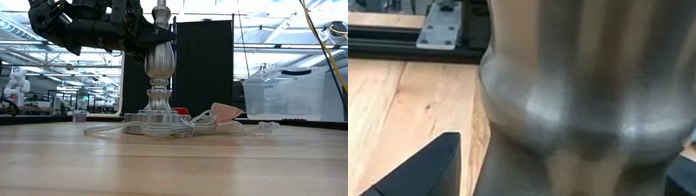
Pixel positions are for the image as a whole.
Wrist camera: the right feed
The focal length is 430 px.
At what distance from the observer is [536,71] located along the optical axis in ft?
0.215

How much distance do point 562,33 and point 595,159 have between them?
0.063 ft

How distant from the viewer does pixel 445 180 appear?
0.081 meters

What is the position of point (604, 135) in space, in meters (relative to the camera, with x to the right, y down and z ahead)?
(0.012, 0.005, 0.063)

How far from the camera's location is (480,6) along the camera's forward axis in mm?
530

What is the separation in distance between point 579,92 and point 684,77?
1.7 centimetres

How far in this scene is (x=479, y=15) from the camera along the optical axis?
528 mm

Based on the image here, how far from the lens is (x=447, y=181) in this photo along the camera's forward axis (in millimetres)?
81

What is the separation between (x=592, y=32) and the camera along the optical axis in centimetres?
6.0

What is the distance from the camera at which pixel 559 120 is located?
0.209 feet

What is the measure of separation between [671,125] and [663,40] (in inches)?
0.53

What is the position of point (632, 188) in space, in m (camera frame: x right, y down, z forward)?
(0.017, 0.014, 0.068)

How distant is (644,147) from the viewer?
64 mm

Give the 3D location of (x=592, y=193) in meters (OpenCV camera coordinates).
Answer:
(0.011, 0.015, 0.067)

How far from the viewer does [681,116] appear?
0.221 ft
